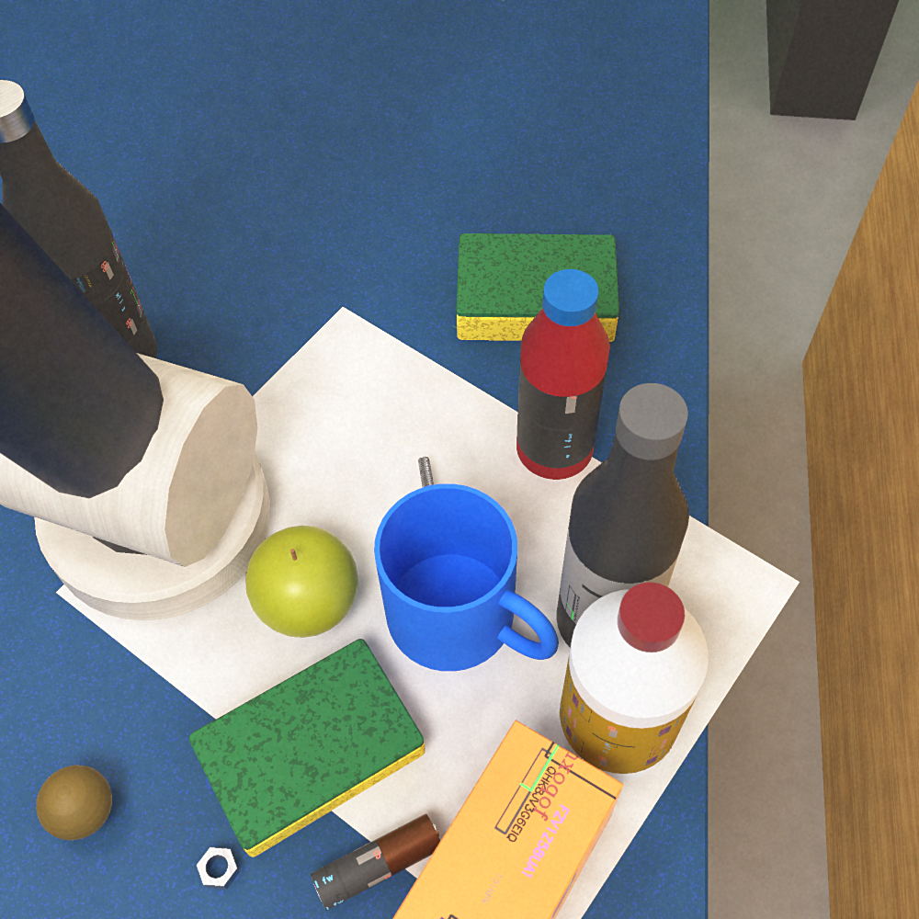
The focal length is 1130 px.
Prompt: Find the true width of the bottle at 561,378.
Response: Approx. 5.0 centimeters

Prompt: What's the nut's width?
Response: Approx. 2.1 centimeters

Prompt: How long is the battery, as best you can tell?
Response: Approx. 7.1 centimeters

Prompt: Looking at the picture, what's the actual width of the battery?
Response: Approx. 2.1 centimeters

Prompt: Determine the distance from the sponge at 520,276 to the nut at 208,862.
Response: Approx. 43.1 centimeters

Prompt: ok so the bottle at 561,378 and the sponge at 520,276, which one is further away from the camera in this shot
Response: The sponge

